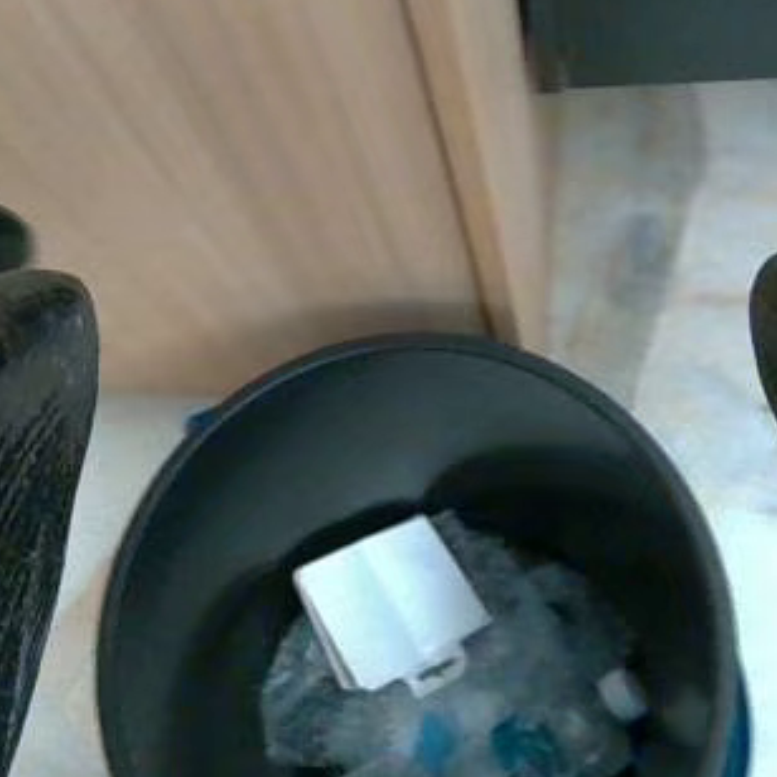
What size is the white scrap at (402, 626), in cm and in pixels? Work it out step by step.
Physical size ≈ 9.7 cm
Edges: (361, 538), (433, 690)
Size in the image = sqrt((433 - 361)^2 + (690 - 538)^2) = 168 px
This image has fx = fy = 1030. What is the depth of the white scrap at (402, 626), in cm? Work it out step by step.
Depth = focal length * physical size / size in the image = 1030 * 9.7 / 168 = 59.5 cm
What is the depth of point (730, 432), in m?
0.756
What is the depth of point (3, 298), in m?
0.085
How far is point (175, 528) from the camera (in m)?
0.513
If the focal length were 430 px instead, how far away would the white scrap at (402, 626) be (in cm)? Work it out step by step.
Depth = focal length * physical size / size in the image = 430 * 9.7 / 168 = 24.8 cm
